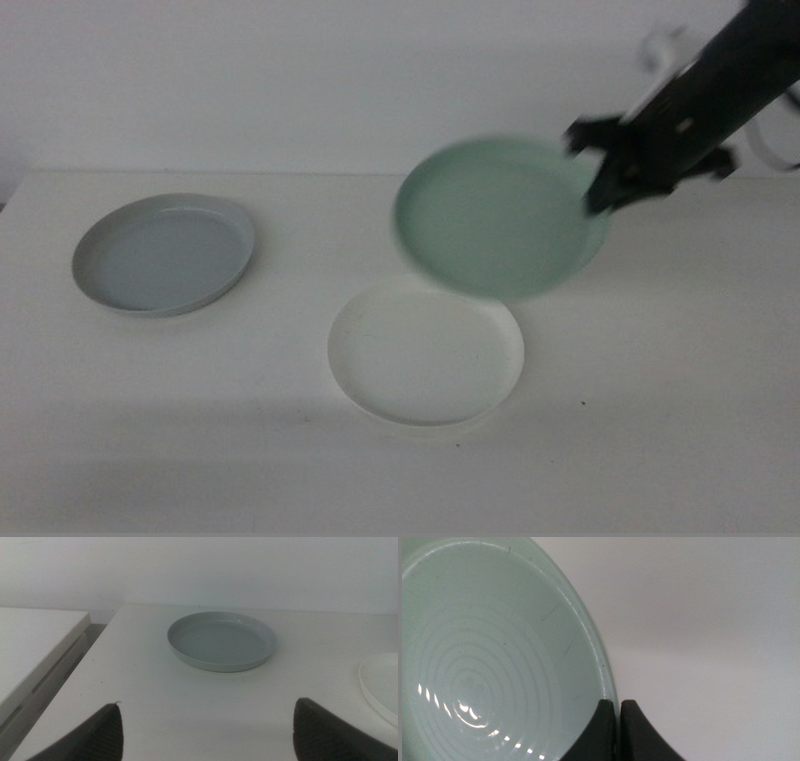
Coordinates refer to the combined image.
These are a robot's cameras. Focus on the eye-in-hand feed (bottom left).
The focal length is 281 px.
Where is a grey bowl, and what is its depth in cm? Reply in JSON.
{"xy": [222, 640], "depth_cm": 48.6}
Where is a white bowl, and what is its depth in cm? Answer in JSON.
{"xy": [380, 685], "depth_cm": 39.4}
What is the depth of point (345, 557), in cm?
55.1
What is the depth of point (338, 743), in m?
0.085
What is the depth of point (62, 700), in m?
0.351
